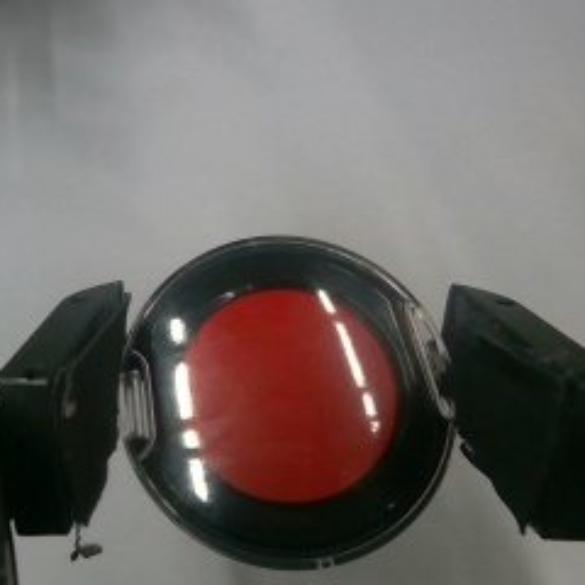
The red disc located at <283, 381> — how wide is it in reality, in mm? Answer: About 32 mm
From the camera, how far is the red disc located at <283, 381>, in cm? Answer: About 8.0 cm
